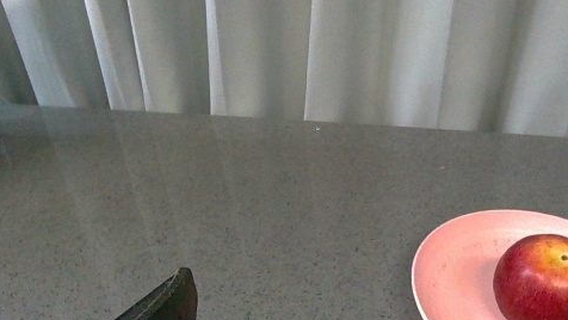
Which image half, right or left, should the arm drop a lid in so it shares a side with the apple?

right

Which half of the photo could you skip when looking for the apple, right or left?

left

